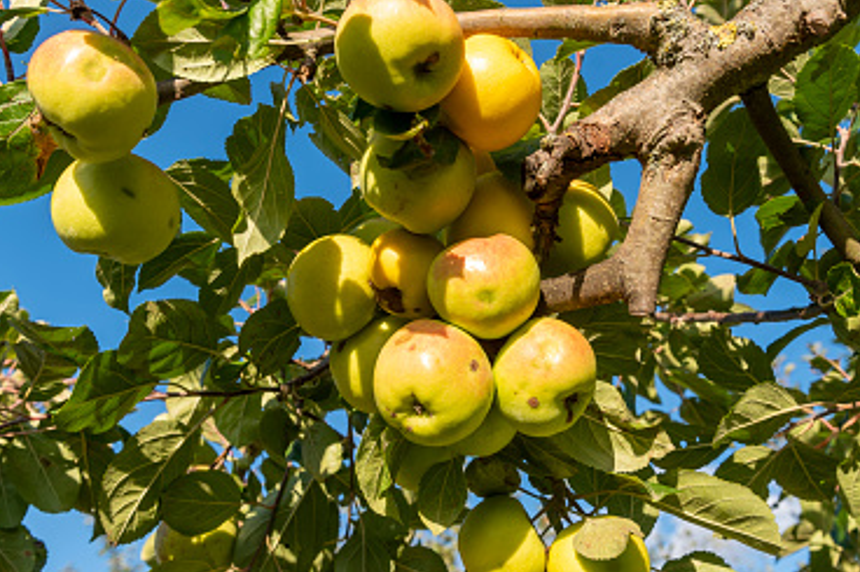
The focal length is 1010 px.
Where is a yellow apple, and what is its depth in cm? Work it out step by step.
Location: (92, 94)
Edges: (50, 38), (134, 145)
Apparent size = √((134 - 50)² + (145 - 38)²) = 136 px
Actual size ≈ 7.1 cm
Depth = focal length · actual size / apparent size = 1010 · 7.1 / 136 = 52.7 cm
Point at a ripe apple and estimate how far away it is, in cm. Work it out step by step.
Location: (400, 47)
Edges: (349, 5), (449, 89)
Apparent size = √((449 - 349)² + (89 - 5)²) = 131 px
Actual size ≈ 6.6 cm
Depth = focal length · actual size / apparent size = 1010 · 6.6 / 131 = 50.9 cm
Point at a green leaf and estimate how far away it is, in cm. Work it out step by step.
Location: (260, 180)
Edges: (258, 253), (262, 106)
Apparent size = √((262 - 258)² + (253 - 106)²) = 147 px
Actual size ≈ 8.5 cm
Depth = focal length · actual size / apparent size = 1010 · 8.5 / 147 = 58.4 cm
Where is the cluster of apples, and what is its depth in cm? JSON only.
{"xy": [459, 288], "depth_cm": 54.0}
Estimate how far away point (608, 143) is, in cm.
57.7
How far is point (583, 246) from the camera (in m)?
0.619
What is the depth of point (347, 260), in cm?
59.1
